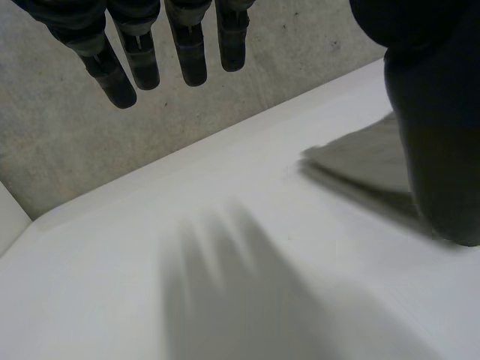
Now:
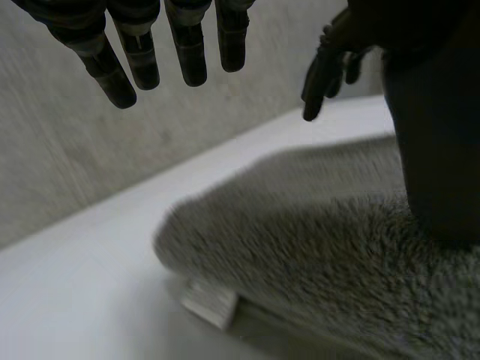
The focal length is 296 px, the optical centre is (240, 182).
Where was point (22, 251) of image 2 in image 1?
[227, 136]
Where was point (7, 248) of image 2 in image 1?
[213, 134]
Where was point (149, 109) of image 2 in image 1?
[324, 17]
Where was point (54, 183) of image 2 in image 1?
[245, 85]
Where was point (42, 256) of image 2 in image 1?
[247, 138]
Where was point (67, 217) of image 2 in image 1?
[251, 115]
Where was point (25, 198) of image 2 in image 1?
[225, 96]
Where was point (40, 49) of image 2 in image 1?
out of view
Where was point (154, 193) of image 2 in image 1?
[329, 96]
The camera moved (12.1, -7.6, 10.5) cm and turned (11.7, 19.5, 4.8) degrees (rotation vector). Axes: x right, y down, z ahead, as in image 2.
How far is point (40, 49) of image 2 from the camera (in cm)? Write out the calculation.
Same point in image 1: out of view, so can't triangulate
Estimated depth ≈ 52.0 cm
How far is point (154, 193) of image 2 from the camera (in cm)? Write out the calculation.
Same point in image 1: (329, 96)
Lens distortion: small
With the camera's turn undone = (329, 96) rotated by (-11.7, -19.5, -4.8) degrees = (220, 159)
Disparity in x = 220 - 154 = 66 px
Pixels from centre = 220 - 240 = -20 px
Depth = (focal length · move right - pixels from centre · move ahead) / disparity = (296 · 12.1 - (-20) · 10.5) / 66 = (3581.6 - (-210)) / 66 = 3791.6 / 66 = 57.4 cm
